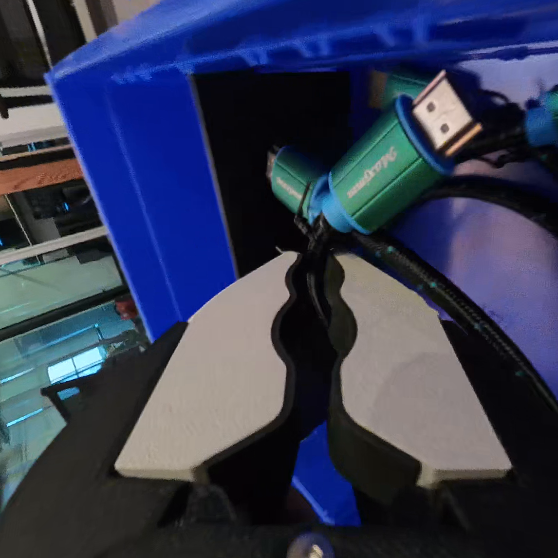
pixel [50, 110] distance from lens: 3.533 metres
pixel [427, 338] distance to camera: 0.086 metres
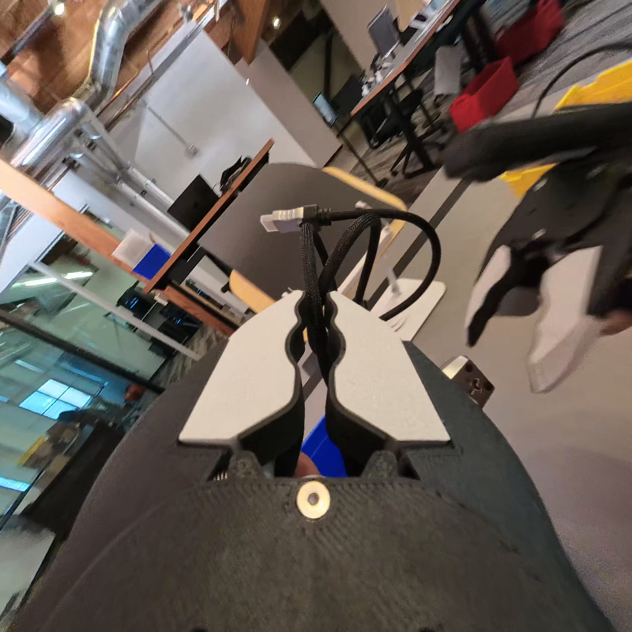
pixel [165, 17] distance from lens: 3.334 metres
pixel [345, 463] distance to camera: 0.441 metres
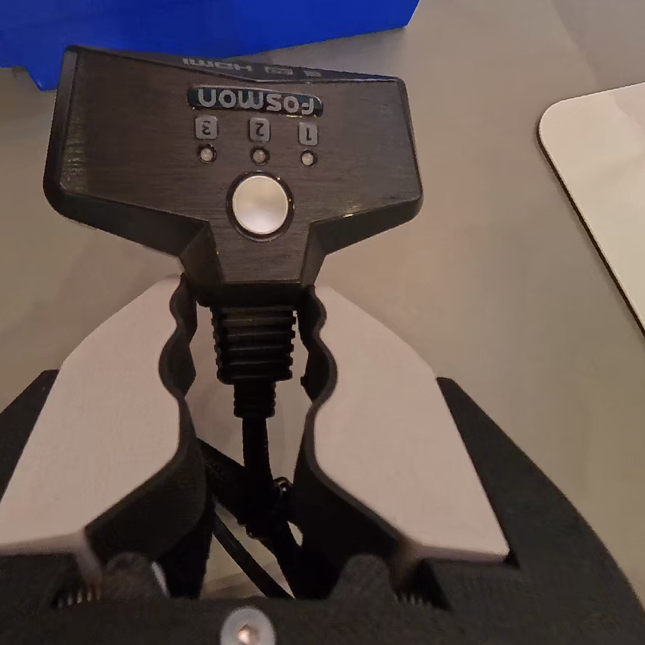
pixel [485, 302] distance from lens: 0.293 metres
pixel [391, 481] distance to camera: 0.073 metres
